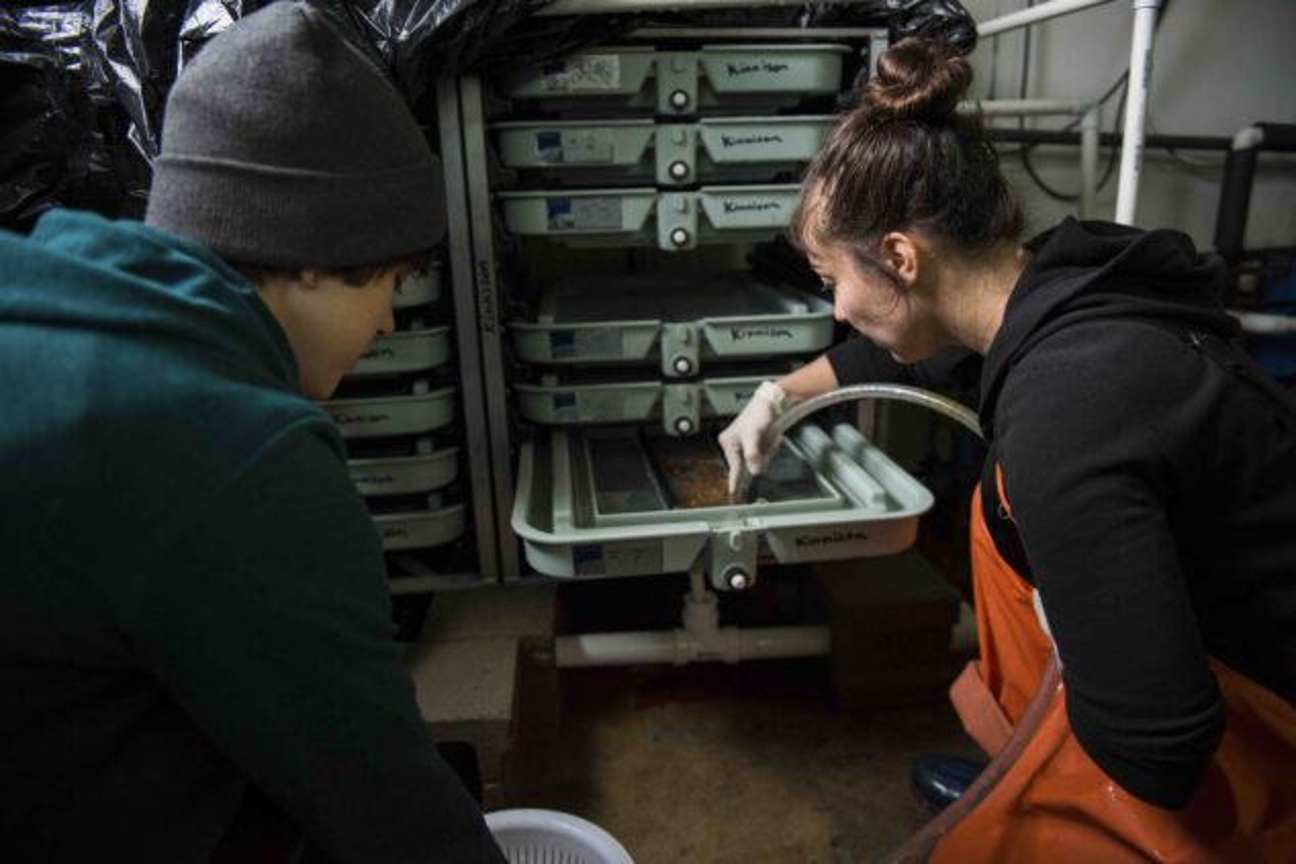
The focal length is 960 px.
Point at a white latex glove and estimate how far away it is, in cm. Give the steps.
Location: (753, 434)
Opposite edges: (730, 493), (773, 382)
Apparent size = sqrt((773 - 730)^2 + (493 - 382)^2) = 119 px
Real size: about 17.0 cm
Depth = focal length * real size / apparent size = 960 * 17.0 / 119 = 137.1 cm
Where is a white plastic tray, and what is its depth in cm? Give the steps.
Location: (712, 534)
Opposite edges: (512, 521), (929, 505)
Apparent size = sqrt((929 - 512)^2 + (521 - 505)^2) = 417 px
Real size: about 55.7 cm
Depth = focal length * real size / apparent size = 960 * 55.7 / 417 = 128.2 cm
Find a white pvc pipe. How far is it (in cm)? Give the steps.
Location: (691, 646)
Opposite edges: (554, 652), (830, 640)
Apparent size = sqrt((830 - 554)^2 + (652 - 640)^2) = 276 px
Real size: about 45.6 cm
Depth = focal length * real size / apparent size = 960 * 45.6 / 276 = 158.6 cm
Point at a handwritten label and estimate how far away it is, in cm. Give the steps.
Location: (583, 74)
Opposite edges: (540, 80), (620, 70)
Apparent size = sqrt((620 - 540)^2 + (80 - 70)^2) = 81 px
Real size: about 11.1 cm
Depth = focal length * real size / apparent size = 960 * 11.1 / 81 = 131.6 cm
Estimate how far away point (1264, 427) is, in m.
0.845
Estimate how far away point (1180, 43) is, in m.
2.106
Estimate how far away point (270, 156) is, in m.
0.743
